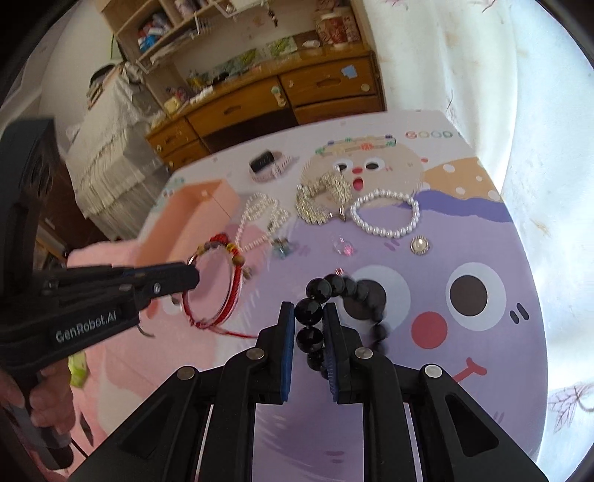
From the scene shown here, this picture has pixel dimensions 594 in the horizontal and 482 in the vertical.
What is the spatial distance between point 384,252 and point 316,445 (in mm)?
197

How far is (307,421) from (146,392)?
0.238 metres

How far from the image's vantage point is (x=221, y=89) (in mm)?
733

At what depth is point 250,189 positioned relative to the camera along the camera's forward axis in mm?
349

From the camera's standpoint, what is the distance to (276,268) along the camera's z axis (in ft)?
0.836

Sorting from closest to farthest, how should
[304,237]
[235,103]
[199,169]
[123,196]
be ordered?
1. [304,237]
2. [199,169]
3. [235,103]
4. [123,196]

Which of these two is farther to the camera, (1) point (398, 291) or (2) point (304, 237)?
(2) point (304, 237)

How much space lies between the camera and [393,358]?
17.0 cm

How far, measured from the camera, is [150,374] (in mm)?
233

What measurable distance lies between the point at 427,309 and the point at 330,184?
184mm

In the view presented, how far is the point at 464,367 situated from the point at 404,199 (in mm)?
190

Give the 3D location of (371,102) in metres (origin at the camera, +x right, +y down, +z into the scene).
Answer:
(0.236, -0.568, 0.686)

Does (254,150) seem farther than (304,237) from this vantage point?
Yes

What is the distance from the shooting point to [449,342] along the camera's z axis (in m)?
0.159

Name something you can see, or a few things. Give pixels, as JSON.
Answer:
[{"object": "black bead bracelet", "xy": [336, 286]}]

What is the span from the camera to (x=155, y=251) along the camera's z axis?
0.325m

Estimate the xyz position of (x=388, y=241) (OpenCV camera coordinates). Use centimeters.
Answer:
(8.4, -1.5, 22.8)

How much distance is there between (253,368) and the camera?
2.60 inches
